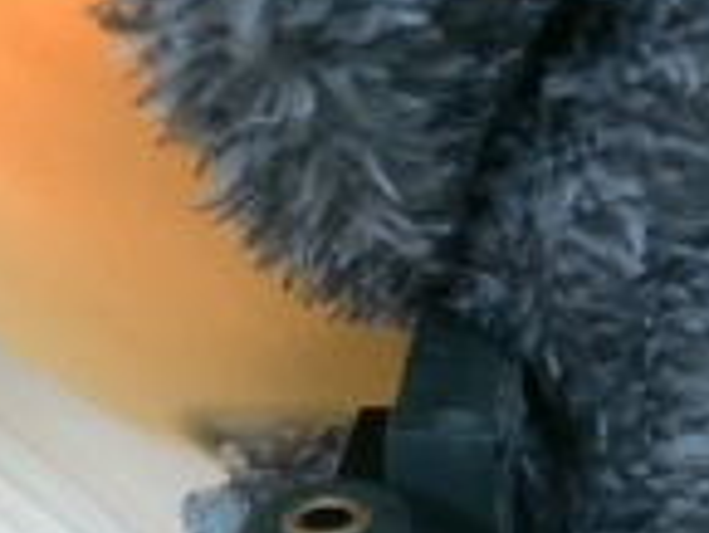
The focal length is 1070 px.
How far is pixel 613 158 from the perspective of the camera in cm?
7.5

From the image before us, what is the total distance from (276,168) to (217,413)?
41 mm

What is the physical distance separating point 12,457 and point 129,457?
21 mm

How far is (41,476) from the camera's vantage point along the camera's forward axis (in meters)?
0.205

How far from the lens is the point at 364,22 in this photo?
0.069 metres

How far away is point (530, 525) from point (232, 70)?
41 millimetres

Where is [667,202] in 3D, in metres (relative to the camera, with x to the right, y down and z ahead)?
(0.023, -0.005, 0.075)

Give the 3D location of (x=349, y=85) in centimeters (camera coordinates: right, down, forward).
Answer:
(0.0, -1.2, 7.2)

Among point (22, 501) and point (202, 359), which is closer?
point (202, 359)

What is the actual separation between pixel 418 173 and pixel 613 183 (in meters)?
0.014

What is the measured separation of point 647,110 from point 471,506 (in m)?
0.030

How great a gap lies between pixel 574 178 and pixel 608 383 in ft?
0.052

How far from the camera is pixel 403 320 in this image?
90mm

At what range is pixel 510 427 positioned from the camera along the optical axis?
0.077 metres

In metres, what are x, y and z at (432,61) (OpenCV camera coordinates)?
(0.006, -0.014, 0.073)

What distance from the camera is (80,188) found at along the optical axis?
10.1 cm

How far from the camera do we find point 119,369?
109mm

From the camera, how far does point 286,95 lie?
0.239ft

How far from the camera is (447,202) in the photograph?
3.22 inches
